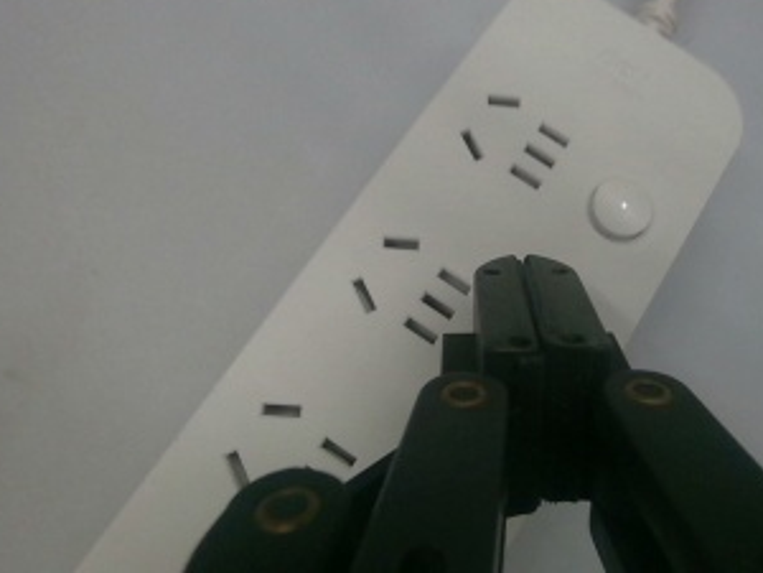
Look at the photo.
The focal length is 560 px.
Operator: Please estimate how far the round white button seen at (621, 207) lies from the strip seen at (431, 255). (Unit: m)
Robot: 0.044 meters.
